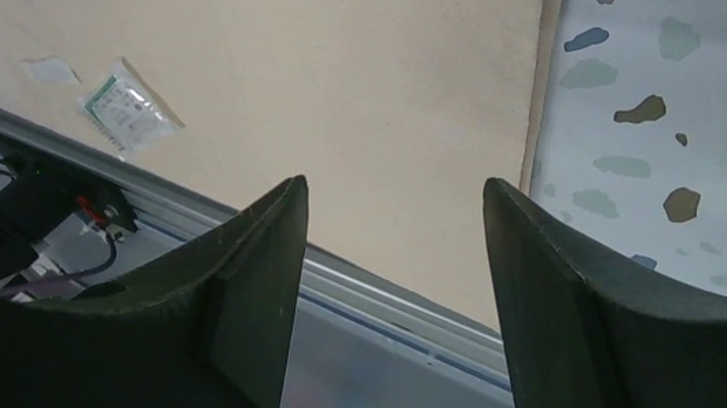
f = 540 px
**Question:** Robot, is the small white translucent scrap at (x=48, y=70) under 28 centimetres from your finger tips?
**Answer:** no

